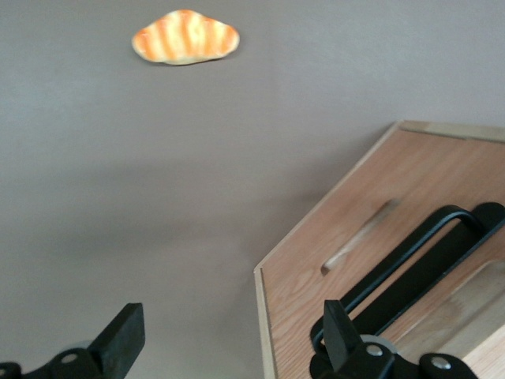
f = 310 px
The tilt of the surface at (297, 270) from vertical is 0°.
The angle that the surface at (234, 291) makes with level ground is 0°.
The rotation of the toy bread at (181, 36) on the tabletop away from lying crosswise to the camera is 1°.
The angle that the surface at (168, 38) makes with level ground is 7°.
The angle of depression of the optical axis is 74°.
